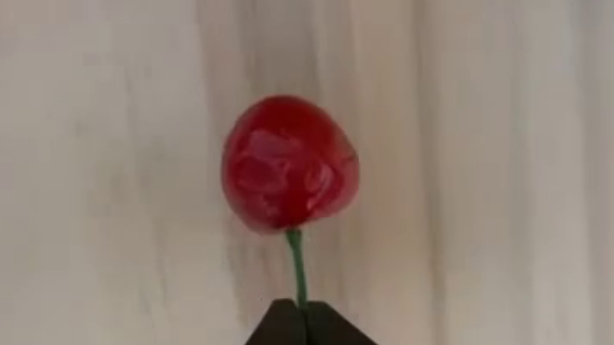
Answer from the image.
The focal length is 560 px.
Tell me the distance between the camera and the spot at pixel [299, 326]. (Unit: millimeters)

92 mm

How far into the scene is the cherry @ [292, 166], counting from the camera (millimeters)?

116 mm

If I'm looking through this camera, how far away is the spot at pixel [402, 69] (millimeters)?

135 mm

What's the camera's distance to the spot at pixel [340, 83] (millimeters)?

135 mm

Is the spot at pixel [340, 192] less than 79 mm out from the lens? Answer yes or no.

no

